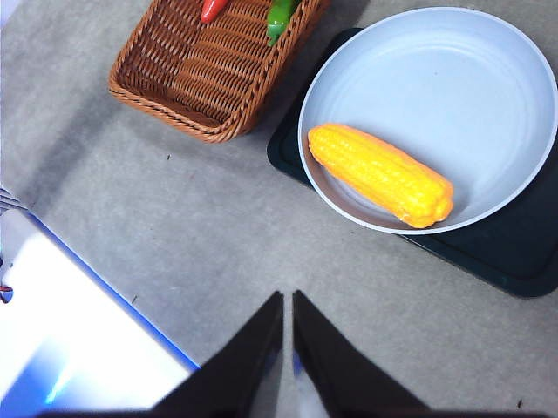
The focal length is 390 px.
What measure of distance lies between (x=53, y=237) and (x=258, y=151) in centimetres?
28.2

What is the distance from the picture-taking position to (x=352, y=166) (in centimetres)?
31.5

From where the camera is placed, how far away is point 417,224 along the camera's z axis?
293 millimetres

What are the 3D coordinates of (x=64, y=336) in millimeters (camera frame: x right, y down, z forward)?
(-240, 140, 429)

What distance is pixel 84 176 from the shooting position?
0.493m

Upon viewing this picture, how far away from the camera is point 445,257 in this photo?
11.86 inches

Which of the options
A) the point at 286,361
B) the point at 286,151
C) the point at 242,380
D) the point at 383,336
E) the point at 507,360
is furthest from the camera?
the point at 286,151

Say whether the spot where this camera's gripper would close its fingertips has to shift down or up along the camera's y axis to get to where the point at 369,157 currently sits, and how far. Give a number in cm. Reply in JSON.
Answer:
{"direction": "up", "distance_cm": 6.9}

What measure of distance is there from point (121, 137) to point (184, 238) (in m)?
0.174

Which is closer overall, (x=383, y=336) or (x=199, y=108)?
(x=383, y=336)

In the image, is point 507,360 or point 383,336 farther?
point 383,336

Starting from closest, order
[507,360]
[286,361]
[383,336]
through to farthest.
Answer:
1. [507,360]
2. [383,336]
3. [286,361]

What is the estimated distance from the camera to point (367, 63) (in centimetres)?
37.4

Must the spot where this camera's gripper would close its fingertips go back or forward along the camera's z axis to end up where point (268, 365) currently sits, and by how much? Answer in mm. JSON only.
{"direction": "back", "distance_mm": 36}

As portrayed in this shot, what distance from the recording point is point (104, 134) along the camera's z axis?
502 millimetres

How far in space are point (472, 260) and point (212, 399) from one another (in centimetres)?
27.2

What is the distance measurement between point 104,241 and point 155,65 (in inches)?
8.39

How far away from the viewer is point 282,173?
38.7cm

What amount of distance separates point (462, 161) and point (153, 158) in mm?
329

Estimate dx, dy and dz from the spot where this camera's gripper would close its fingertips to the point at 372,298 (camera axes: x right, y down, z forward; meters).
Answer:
(0.069, 0.044, 0.197)

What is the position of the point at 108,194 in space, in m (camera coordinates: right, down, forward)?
(-0.210, -0.016, 0.468)

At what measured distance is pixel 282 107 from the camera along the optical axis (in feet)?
1.345

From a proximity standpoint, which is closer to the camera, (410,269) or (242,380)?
(242,380)

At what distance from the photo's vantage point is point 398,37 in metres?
0.363

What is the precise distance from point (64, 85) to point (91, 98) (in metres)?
0.070

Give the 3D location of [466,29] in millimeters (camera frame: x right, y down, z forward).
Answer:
(153, -152, 336)

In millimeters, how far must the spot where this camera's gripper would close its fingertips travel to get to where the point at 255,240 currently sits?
254
